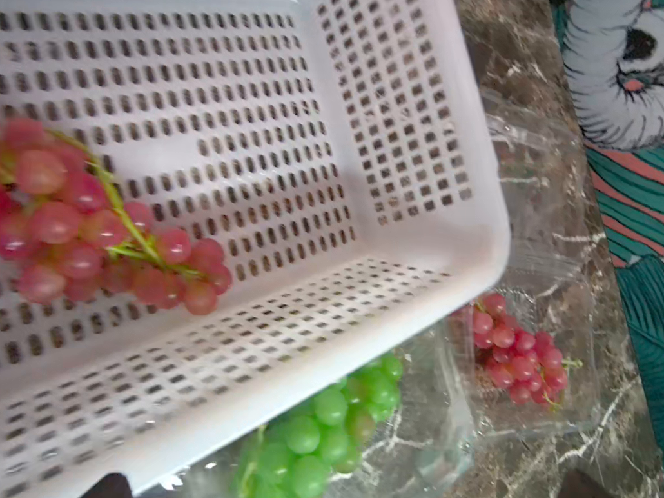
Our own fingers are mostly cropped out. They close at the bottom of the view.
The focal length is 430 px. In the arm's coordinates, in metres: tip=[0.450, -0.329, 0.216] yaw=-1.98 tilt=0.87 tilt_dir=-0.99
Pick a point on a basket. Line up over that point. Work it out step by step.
Basket: at (388, 93)
Where the gripper would land: (217, 435)
Gap right in the picture ≈ 0.125 m
Gap up in the picture ≈ 0.198 m
Picture right, in the arm's axes = (cos(yaw), sin(yaw)) = (cos(-1.98), sin(-1.98)) = (-0.398, -0.917)
Picture up, in the arm's axes = (-sin(yaw), cos(yaw)) = (0.917, -0.398)
Move = gap right * picture right + gap up * picture up = 0.125 * (-0.398, -0.917) + 0.198 * (0.917, -0.398) = (0.132, -0.193) m
Target = tip + move = (0.450, -0.329) + (0.132, -0.193) = (0.582, -0.522) m
Length of the move = sqrt(0.132^2 + (-0.193)^2) = 0.234 m
Lined up already (within 0.02 m)? 0.234 >= 0.02, so no
